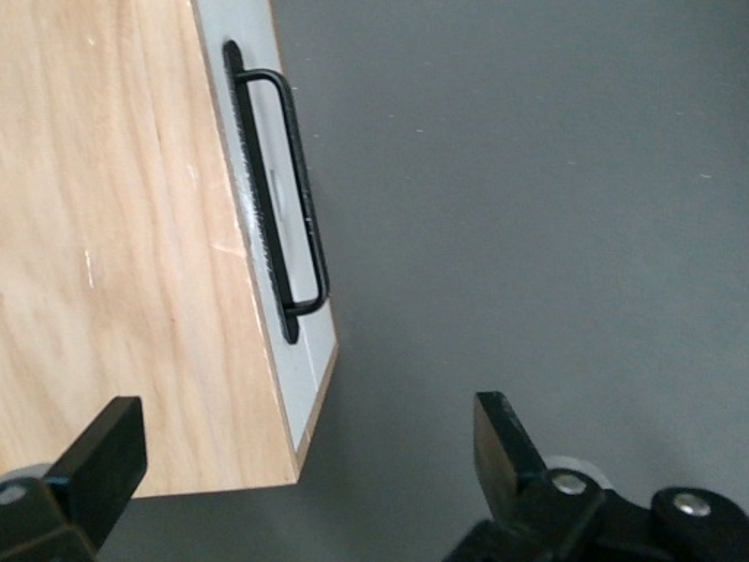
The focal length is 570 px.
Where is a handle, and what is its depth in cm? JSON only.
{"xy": [240, 75], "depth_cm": 35.8}
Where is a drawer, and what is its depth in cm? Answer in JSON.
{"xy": [76, 218], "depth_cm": 34.1}
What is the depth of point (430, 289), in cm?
54.3
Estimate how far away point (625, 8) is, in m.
0.475
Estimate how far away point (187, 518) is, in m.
0.625
